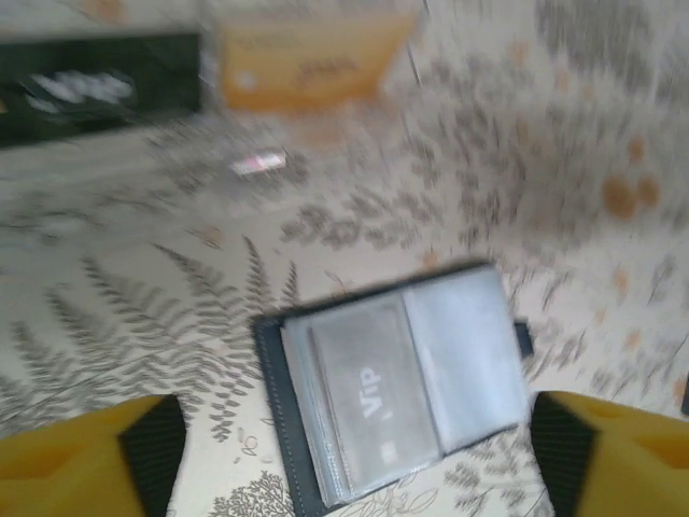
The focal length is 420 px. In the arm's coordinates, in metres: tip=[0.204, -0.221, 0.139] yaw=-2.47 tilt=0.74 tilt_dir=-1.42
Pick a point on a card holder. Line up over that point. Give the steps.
Card holder: at (417, 354)
Where the gripper would land: (249, 369)
Error right in the image ≈ 0.091 m
Error up in the image ≈ 0.005 m
Image right, in the arm's axes = (cos(yaw), sin(yaw)) = (cos(-2.47), sin(-2.47)) = (-0.783, -0.622)
Image up, in the arm's axes = (-sin(yaw), cos(yaw)) = (0.622, -0.783)
Move = error right · image right + error up · image up = 0.091 · (-0.783, -0.622) + 0.005 · (0.622, -0.783) = (-0.068, -0.061) m
Target = tip + move = (0.204, -0.221) + (-0.068, -0.061) = (0.136, -0.282) m
Length of the move = √((-0.068)² + (-0.061)²) = 0.091 m
Lined up before moving (within 0.02 m)? 0.091 ≥ 0.02, so no
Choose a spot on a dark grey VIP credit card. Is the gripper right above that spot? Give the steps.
Dark grey VIP credit card: at (66, 88)
Where the gripper would land: (249, 369)
Error right in the image ≈ -0.077 m
Error up in the image ≈ 0.103 m
Image right, in the arm's axes = (cos(yaw), sin(yaw)) = (cos(-2.47), sin(-2.47)) = (-0.783, -0.622)
Image up, in the arm's axes = (-sin(yaw), cos(yaw)) = (0.622, -0.783)
Move = error right · image right + error up · image up = -0.077 · (-0.783, -0.622) + 0.103 · (0.622, -0.783) = (0.124, -0.033) m
Target = tip + move = (0.204, -0.221) + (0.124, -0.033) = (0.328, -0.254) m
Length of the move = √(0.124² + (-0.033)²) = 0.128 m
Lined up (within 0.02 m)? 0.128 ≥ 0.02, so no
